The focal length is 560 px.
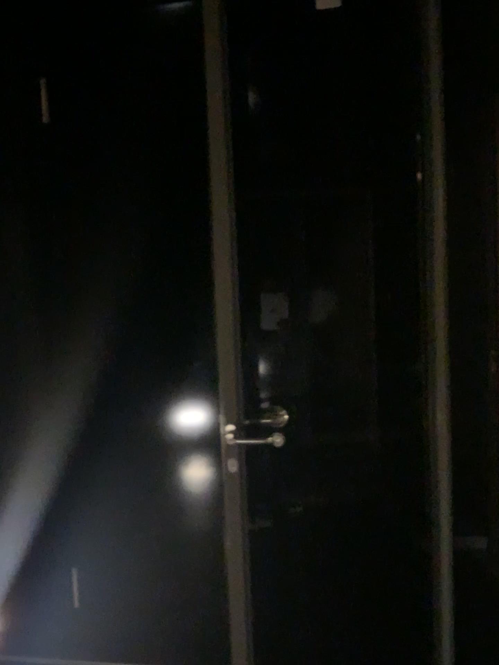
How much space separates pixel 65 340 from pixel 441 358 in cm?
137

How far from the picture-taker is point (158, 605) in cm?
214

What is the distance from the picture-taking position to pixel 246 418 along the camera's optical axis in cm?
194

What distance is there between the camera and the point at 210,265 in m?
1.95

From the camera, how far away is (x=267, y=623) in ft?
6.79

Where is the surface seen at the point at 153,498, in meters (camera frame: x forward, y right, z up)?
(2.12, -0.36, -0.66)

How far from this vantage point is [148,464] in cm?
211

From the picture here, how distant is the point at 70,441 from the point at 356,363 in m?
1.13

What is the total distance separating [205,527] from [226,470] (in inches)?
14.8

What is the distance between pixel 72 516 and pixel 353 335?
1289mm

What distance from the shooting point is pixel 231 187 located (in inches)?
69.9

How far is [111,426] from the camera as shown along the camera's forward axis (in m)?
2.12

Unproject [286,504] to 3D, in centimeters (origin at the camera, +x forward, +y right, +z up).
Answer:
(203, 14, -65)

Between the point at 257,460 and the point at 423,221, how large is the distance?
1.00m

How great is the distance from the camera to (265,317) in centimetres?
191

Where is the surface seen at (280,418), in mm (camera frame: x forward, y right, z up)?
(1948, 112, -324)

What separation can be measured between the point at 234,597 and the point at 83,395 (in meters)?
0.93

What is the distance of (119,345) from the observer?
2.10 m
